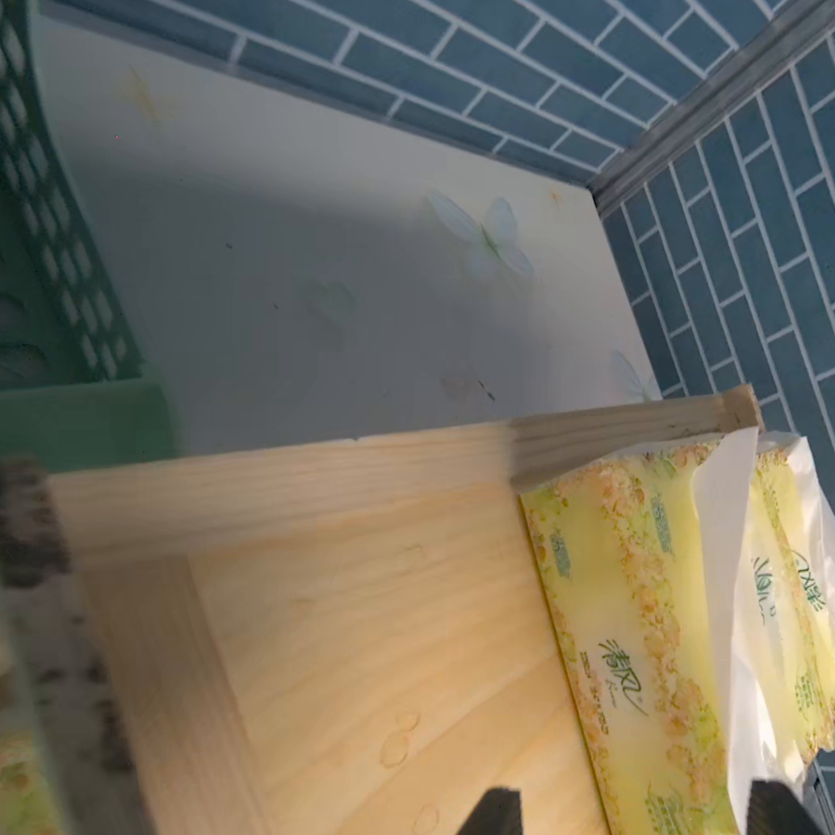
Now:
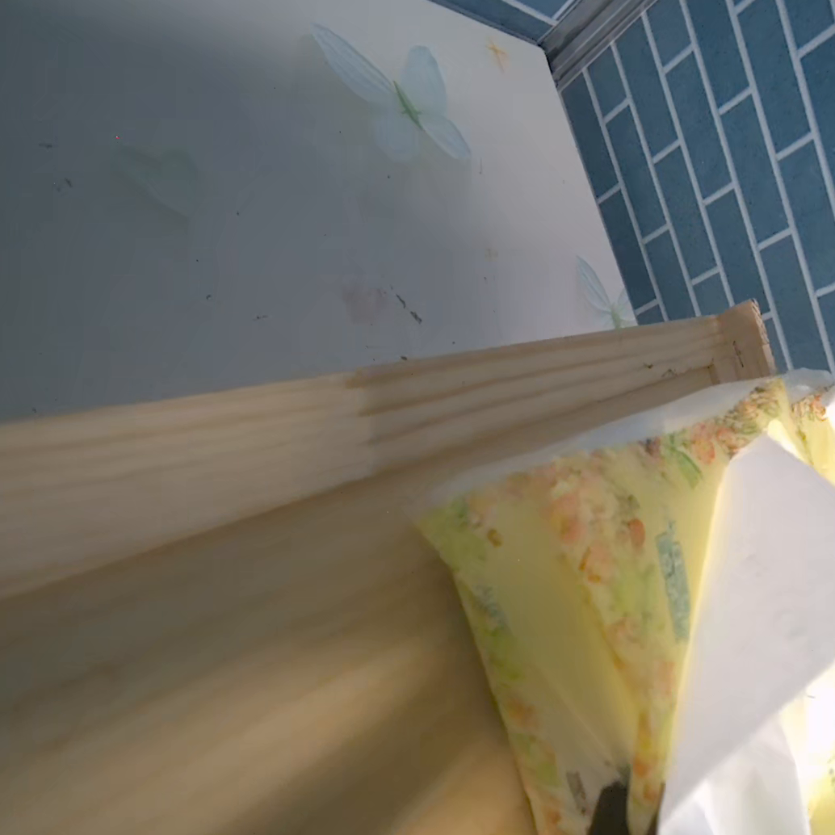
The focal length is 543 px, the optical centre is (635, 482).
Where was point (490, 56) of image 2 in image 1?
[550, 199]
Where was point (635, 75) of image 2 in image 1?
[663, 208]
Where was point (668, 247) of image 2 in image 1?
[690, 340]
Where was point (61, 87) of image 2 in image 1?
[278, 245]
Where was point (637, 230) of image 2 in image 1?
[664, 327]
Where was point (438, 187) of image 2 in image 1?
[510, 298]
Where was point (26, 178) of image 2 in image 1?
[254, 304]
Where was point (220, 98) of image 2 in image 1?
[368, 245]
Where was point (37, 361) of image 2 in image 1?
[252, 424]
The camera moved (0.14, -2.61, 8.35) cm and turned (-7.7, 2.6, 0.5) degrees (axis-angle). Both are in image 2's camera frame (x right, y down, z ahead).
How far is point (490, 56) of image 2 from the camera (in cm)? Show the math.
Match in image 1: (550, 199)
Lens distortion: small, but non-square pixels can throw off triangulation
Estimated depth ~ 48.2 cm
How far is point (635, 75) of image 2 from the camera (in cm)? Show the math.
Match in image 1: (663, 208)
Lens distortion: small, but non-square pixels can throw off triangulation
Estimated depth ~ 54.8 cm
